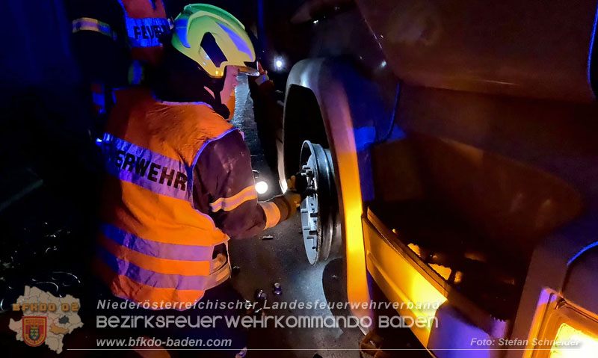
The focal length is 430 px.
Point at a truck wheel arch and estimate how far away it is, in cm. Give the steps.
Location: (343, 148)
Endpoints: (307, 60), (368, 327)
Apparent size = √((368 − 307)² + (327 − 60)²) = 274 px
Real size ≈ 88.1 cm
Depth = focal length × real size / apparent size = 430 × 88.1 / 274 = 138.3 cm
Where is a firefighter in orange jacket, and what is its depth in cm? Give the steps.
Location: (182, 170)
Endpoints: (157, 309), (211, 6)
Apparent size = √((211 − 157)² + (309 − 6)²) = 308 px
Real size ≈ 100.4 cm
Depth = focal length × real size / apparent size = 430 × 100.4 / 308 = 140.2 cm
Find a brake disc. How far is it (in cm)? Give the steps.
Location: (318, 203)
Endpoints: (315, 143), (323, 260)
Apparent size = √((323 − 315)² + (260 − 143)²) = 117 px
Real size ≈ 44.8 cm
Depth = focal length × real size / apparent size = 430 × 44.8 / 117 = 164.6 cm
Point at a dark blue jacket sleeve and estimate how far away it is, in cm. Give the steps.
Location: (232, 189)
Endpoints: (208, 143), (256, 234)
Apparent size = √((256 − 208)² + (234 − 143)²) = 103 px
Real size ≈ 32.8 cm
Depth = focal length × real size / apparent size = 430 × 32.8 / 103 = 136.9 cm
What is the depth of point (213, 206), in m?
1.385
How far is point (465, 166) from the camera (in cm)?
105.3
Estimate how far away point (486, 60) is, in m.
0.906
